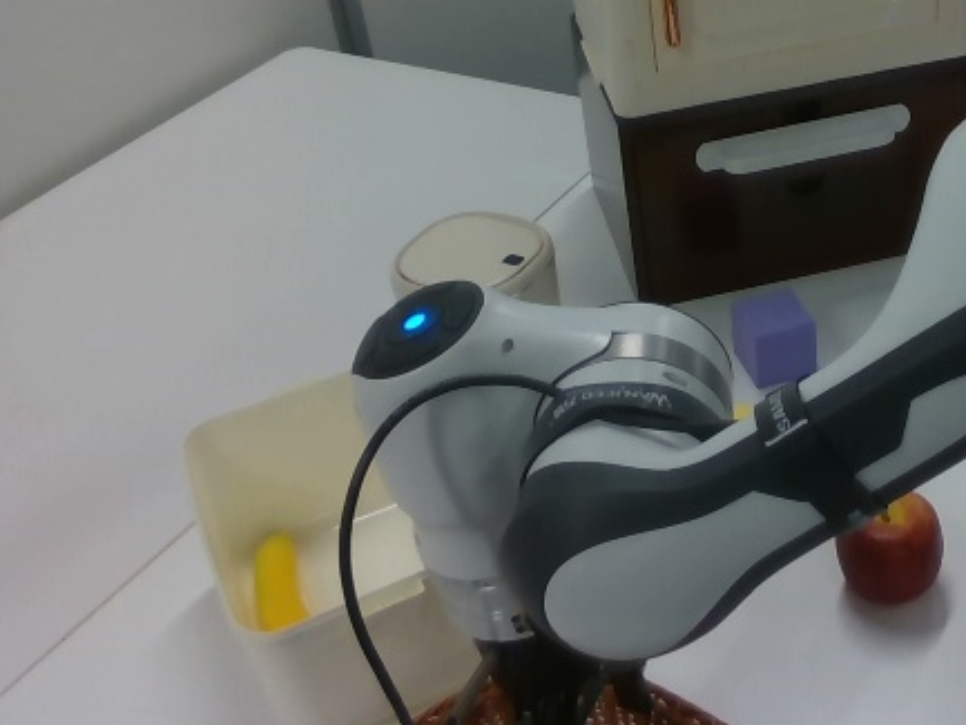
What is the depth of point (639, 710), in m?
0.845
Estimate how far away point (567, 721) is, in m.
0.750
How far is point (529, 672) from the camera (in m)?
0.714
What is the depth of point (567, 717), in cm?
75.0
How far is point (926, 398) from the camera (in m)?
0.528
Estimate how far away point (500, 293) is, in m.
0.645
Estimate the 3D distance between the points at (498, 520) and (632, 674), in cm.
22.6
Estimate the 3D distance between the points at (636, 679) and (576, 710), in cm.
8.3
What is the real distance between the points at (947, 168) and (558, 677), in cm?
34.9
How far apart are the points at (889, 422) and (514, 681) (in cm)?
30.4
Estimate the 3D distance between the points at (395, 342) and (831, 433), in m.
0.213
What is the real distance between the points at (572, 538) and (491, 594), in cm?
14.6
